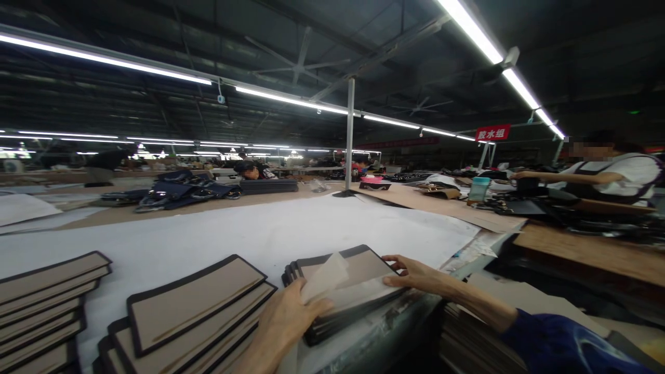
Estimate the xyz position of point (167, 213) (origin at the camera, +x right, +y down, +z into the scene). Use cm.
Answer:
(-81.8, 16.2, 81.5)

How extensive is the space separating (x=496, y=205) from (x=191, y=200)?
171.9 cm

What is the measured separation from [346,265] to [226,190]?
1.247 meters

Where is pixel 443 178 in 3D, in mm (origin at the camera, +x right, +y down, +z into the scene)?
(1246, -154, 1782)

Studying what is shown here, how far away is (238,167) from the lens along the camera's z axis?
170.5 centimetres

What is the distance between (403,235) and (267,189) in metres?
1.147

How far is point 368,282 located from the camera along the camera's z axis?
0.995 feet

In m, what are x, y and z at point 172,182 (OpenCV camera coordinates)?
(-1.088, -0.062, 1.117)

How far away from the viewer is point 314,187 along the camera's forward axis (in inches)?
56.47

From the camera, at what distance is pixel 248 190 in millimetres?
1318

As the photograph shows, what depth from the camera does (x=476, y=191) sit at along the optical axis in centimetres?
91.0

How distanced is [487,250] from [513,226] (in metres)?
0.322

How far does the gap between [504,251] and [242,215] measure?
111.0 centimetres

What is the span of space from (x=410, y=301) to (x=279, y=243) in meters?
0.385

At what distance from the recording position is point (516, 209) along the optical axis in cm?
77.3

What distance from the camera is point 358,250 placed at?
16.28 inches

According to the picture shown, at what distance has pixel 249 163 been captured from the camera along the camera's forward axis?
176.5 cm

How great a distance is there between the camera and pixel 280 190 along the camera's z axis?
54.77 inches
